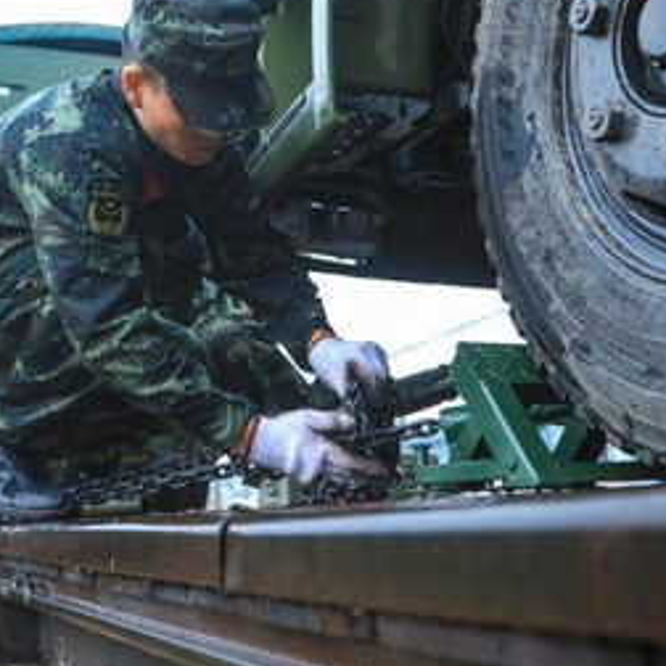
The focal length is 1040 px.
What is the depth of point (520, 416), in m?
1.489
